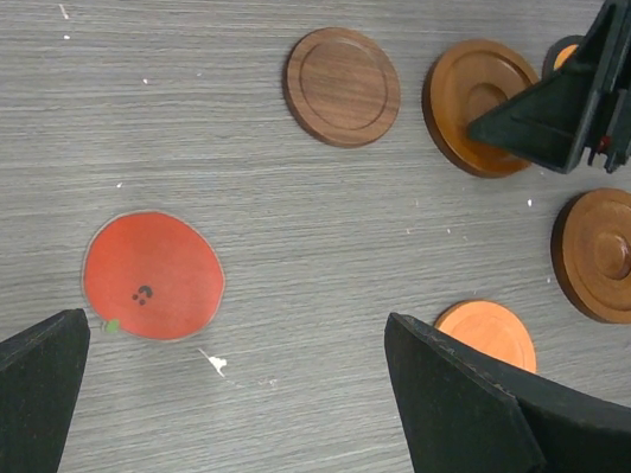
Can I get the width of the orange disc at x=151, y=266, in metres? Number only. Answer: 0.087
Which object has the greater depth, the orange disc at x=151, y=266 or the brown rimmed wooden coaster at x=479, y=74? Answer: brown rimmed wooden coaster
